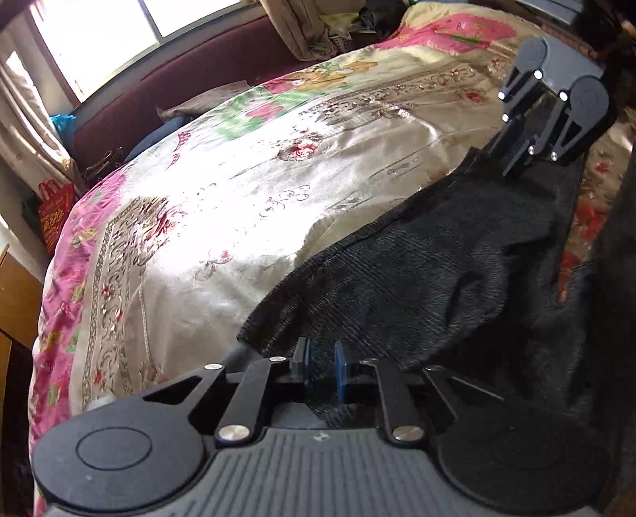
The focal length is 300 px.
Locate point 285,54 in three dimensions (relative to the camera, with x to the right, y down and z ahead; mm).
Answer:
(-244, -1510, 1634)

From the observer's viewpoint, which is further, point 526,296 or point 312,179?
point 312,179

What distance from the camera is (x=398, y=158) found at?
0.418 metres

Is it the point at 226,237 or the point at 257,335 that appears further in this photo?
the point at 226,237

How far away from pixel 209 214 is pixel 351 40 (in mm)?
1823

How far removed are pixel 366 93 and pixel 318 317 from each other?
589mm

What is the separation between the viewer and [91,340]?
1.244ft

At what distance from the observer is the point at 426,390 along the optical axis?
83 millimetres

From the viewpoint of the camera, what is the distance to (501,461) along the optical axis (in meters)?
0.044

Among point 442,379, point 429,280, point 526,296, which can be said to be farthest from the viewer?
point 429,280

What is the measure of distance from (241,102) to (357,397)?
101.3 centimetres

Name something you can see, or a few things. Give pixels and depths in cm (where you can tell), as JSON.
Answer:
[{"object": "wooden cabinet", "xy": [15, 302]}, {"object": "dark grey knit pants", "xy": [437, 271], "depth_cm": 27.6}]

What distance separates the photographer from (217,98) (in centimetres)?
143.3

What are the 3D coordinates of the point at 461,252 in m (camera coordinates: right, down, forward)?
(0.146, -0.022, 0.284)

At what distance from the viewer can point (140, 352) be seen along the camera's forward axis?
0.314 metres

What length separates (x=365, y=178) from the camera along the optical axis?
410mm

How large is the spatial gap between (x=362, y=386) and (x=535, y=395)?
179 mm

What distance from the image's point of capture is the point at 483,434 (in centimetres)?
5.4
